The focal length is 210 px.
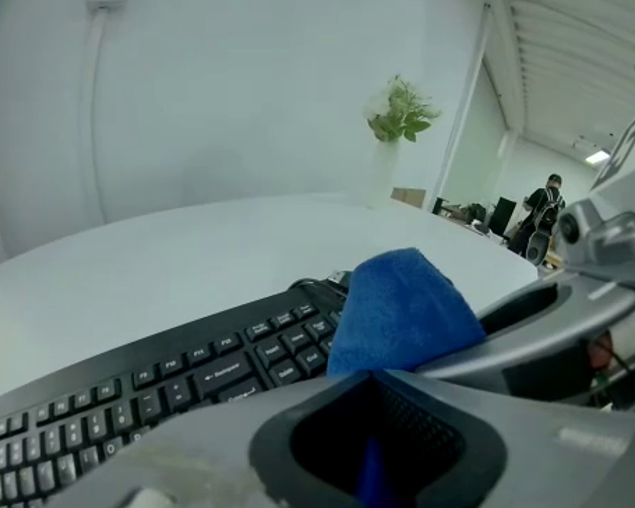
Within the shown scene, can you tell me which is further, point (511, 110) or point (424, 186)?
point (511, 110)

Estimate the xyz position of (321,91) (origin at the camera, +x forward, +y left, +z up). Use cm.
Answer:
(61.3, 1.0, 54.1)

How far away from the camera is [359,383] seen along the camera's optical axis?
86mm

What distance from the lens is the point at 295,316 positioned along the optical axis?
16.3 cm

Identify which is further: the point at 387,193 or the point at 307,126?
the point at 307,126

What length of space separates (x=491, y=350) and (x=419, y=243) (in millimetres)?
340

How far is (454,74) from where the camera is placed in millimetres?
954

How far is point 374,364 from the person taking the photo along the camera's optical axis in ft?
0.27

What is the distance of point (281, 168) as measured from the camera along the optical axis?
2.205 feet

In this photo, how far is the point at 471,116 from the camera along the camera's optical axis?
169.9cm

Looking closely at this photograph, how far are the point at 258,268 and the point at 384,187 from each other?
389mm

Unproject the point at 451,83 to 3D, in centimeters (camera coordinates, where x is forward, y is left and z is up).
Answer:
(97.5, -80.3, 115.2)

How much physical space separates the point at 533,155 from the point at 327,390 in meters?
5.27

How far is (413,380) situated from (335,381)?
3.7cm

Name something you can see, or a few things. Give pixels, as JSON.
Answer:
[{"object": "keyboard", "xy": [140, 397]}]

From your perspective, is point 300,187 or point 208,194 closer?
point 208,194

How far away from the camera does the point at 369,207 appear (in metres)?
0.55

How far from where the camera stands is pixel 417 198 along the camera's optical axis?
1.33 m
